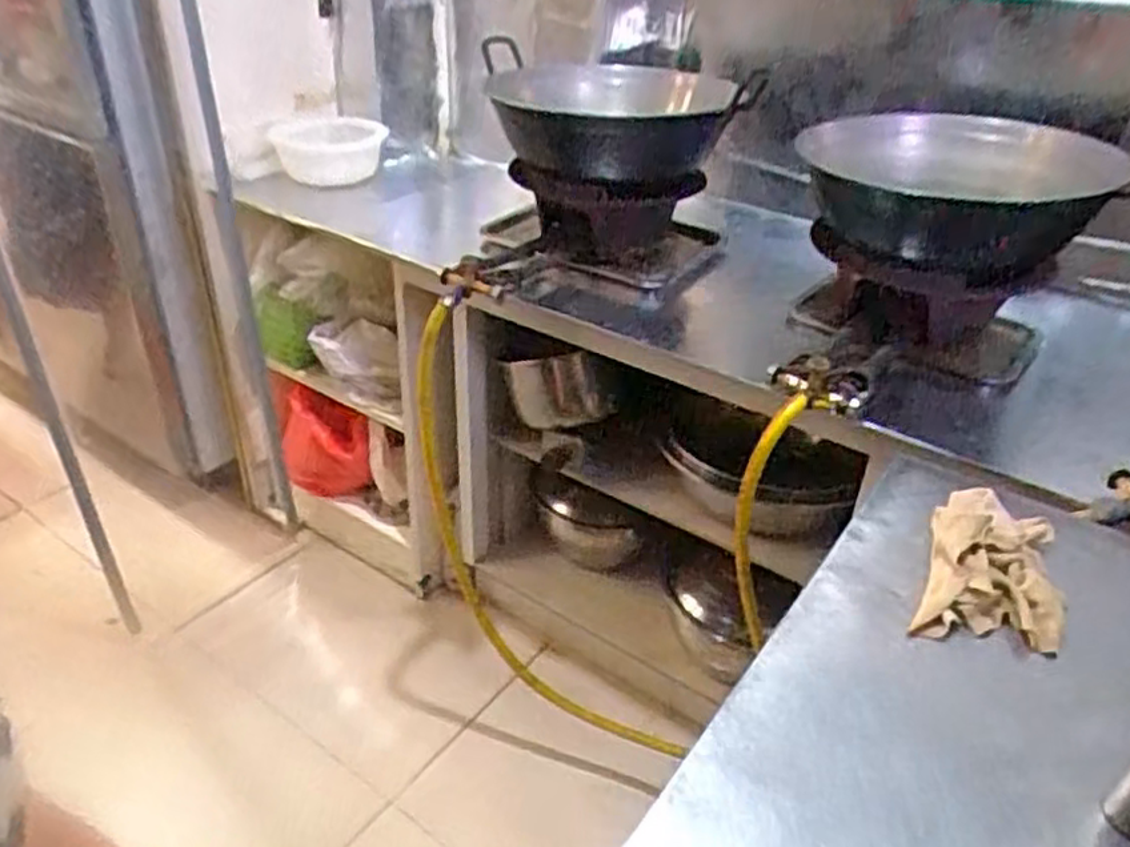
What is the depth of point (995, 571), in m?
0.73
